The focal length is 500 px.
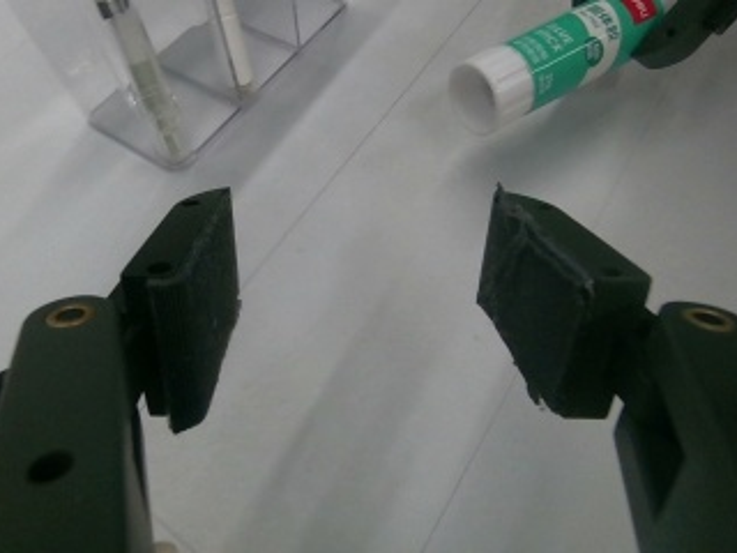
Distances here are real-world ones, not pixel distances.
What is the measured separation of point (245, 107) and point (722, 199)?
18.8cm

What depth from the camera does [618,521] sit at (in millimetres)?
141

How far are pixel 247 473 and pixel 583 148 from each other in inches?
6.72

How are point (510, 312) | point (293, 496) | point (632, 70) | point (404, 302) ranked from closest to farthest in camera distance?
point (510, 312)
point (293, 496)
point (404, 302)
point (632, 70)

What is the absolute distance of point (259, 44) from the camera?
231 millimetres

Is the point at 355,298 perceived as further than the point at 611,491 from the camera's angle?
Yes

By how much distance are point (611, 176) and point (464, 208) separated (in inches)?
2.27

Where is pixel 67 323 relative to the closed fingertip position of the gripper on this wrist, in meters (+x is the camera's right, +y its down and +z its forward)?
(-0.040, 0.012, -0.037)

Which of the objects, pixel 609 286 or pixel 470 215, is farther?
pixel 470 215

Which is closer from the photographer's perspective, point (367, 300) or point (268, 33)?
point (367, 300)

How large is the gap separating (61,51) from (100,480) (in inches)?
7.44

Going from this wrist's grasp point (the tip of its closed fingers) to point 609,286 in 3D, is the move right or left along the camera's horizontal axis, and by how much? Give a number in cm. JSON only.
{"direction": "right", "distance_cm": 4.0}

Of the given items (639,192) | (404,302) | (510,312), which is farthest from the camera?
(639,192)

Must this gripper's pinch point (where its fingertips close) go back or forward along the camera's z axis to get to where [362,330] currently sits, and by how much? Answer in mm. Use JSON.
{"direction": "forward", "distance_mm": 59}

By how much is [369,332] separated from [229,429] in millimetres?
54

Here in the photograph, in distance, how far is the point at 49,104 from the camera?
21.6 cm

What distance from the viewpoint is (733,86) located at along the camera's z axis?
8.54 inches

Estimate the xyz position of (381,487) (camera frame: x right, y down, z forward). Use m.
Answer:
(0.003, 0.061, 0.145)

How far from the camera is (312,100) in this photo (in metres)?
0.214

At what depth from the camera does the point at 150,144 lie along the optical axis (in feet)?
0.647

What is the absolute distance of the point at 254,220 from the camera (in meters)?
0.187

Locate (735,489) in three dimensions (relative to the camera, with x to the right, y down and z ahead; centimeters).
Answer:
(3.8, 2.2, 5.4)

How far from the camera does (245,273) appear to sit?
0.580 feet

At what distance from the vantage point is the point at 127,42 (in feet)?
0.551

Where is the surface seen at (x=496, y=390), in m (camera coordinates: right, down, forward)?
(0.039, 0.035, 0.158)

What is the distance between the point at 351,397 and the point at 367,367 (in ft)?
0.036

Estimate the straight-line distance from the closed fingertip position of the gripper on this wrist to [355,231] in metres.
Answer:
0.078
